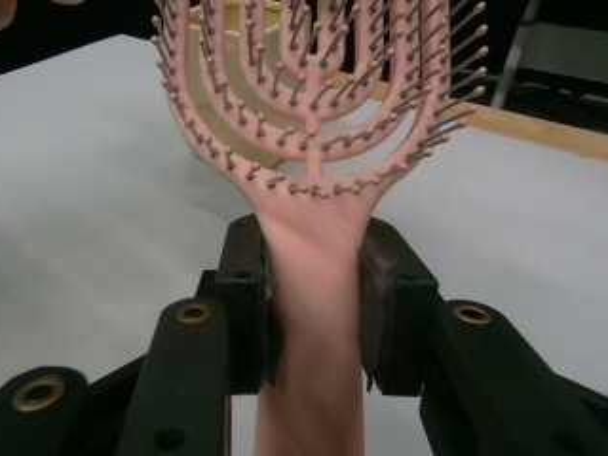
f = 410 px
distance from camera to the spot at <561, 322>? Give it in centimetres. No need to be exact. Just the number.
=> 23
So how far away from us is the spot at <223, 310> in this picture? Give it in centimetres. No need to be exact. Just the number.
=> 7
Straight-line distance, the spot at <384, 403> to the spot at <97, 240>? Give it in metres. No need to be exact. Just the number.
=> 0.20
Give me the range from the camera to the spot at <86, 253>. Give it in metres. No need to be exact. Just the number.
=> 0.25
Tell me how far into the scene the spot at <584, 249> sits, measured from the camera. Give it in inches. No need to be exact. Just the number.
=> 11
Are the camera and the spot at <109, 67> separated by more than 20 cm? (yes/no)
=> Yes.
